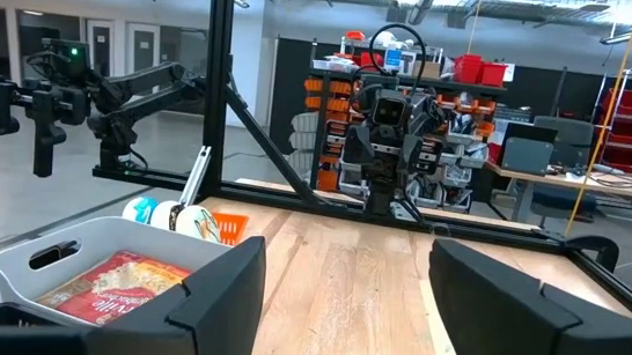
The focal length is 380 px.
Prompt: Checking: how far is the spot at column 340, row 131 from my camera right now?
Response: 107.2 inches

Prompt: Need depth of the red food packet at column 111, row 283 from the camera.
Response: 14.1 inches

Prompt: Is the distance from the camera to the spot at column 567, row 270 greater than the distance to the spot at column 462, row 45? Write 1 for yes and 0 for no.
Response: 0

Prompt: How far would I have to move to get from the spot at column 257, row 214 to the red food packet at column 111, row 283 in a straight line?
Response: 15.0 inches

